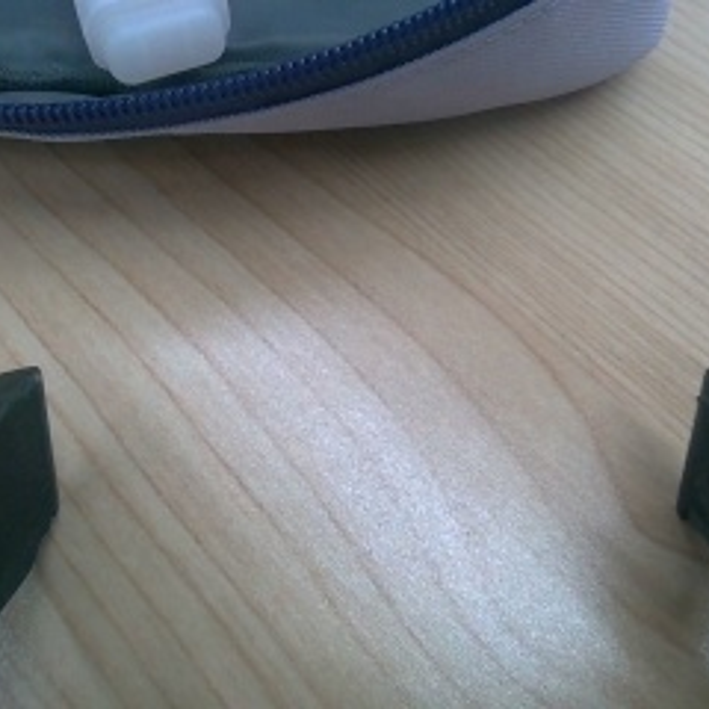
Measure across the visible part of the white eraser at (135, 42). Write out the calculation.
Real span ≈ 2.4 cm
Endpoints: (87, 42), (225, 42)
Span in the image = 225 - 87 = 138 px
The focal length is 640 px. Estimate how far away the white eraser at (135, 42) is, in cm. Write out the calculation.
Distance from the camera = focal length * real span / span in the image = 640 * 2.4 / 138 = 11.1 cm
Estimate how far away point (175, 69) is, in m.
0.111
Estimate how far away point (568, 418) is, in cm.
10.2
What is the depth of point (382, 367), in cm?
10.6
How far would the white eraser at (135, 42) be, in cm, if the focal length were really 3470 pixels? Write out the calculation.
Distance from the camera = focal length * real span / span in the image = 3470 * 2.4 / 138 = 60.3 cm
